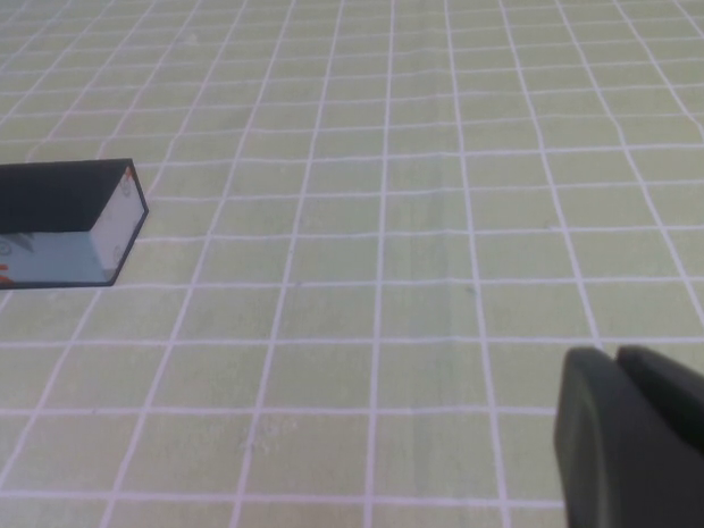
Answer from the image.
the case @ column 60, row 221 distance to camera = 35 centimetres
the spot at pixel column 620, row 220 distance to camera = 38 centimetres
the spot at pixel column 689, row 27 distance to camera = 56 centimetres
the spot at pixel column 64, row 270 distance to camera = 36 centimetres
the spot at pixel column 598, row 75 distance to camera = 51 centimetres
the spot at pixel column 360, row 488 distance to camera = 26 centimetres
